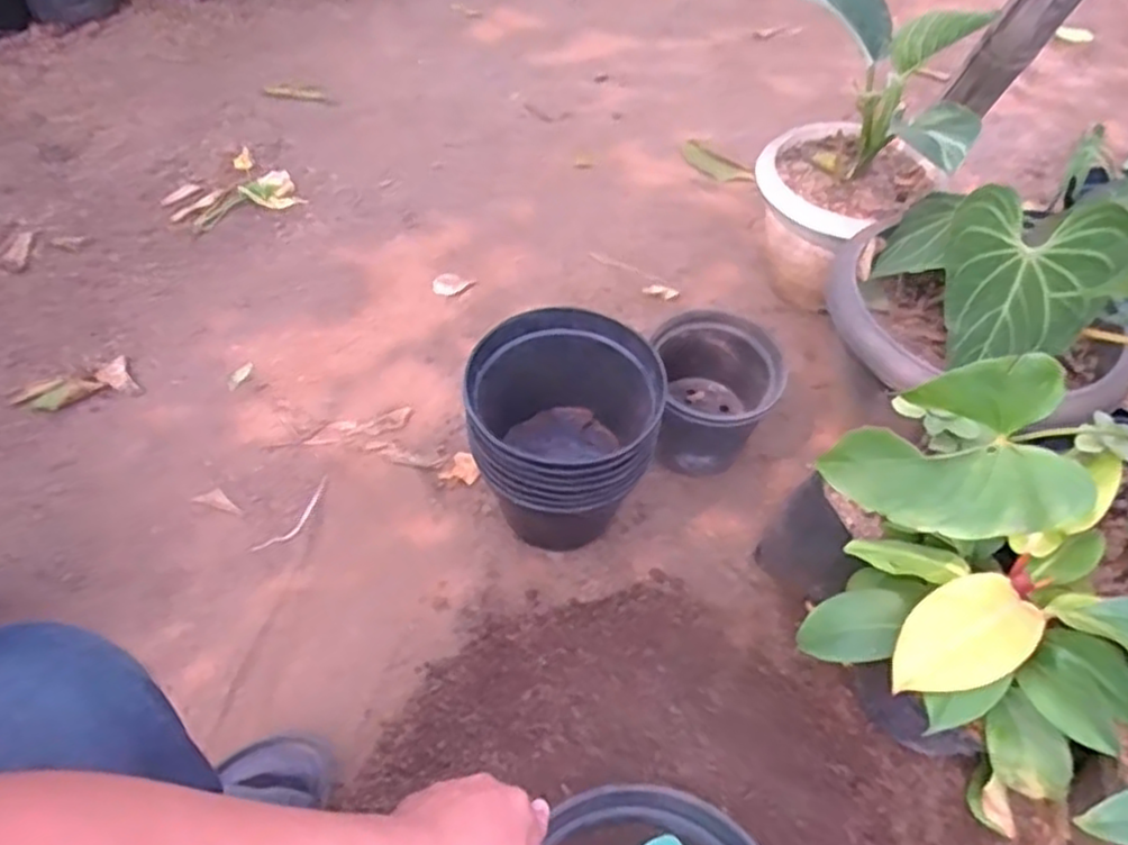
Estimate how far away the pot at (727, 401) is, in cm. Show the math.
Opposite edges: (715, 310), (715, 474)
Actual size ≈ 17.6 cm
Size in the image = 474 - 310 = 164 px
Focal length ≈ 790 px
Distance = focal length * actual size / size in the image = 790 * 17.6 / 164 = 84.8 cm
